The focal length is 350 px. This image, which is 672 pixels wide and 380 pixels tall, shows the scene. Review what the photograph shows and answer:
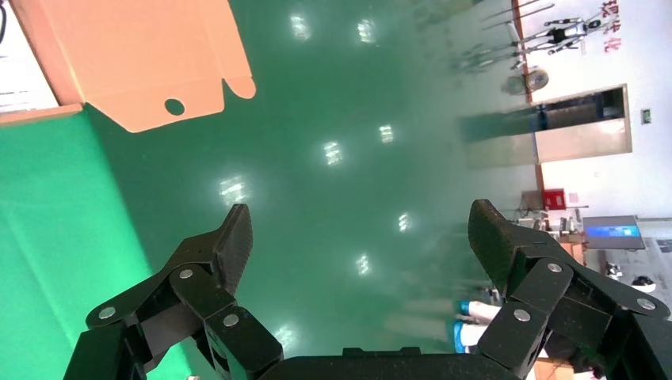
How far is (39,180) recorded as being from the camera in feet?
1.194

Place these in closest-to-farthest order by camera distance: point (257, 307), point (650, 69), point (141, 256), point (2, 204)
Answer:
point (2, 204), point (141, 256), point (257, 307), point (650, 69)

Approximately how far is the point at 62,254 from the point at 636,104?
6.341 metres

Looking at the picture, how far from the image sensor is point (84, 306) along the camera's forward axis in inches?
15.35

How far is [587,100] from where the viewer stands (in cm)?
513.1

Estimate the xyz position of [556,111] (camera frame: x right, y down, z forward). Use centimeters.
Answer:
(343.2, -130.2, 539.0)

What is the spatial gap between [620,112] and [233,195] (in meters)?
6.181

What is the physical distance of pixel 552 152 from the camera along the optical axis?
217.06 inches

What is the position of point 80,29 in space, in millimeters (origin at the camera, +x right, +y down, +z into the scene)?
(-268, -171, 356)

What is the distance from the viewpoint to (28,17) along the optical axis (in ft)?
1.147

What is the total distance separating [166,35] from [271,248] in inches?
14.74

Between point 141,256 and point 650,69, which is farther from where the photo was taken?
point 650,69

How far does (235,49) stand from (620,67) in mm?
6052

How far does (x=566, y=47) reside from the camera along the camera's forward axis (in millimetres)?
4988

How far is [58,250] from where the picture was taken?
0.373m

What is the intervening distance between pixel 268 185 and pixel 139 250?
0.834ft

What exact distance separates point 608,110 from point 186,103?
6262 millimetres

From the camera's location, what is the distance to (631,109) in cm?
476.6

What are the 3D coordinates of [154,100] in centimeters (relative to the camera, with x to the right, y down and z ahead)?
(-21.9, -11.1, 40.8)

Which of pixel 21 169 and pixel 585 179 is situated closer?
pixel 21 169

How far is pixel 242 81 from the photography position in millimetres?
504

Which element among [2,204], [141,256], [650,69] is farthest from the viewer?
[650,69]

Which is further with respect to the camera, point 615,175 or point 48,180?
point 615,175
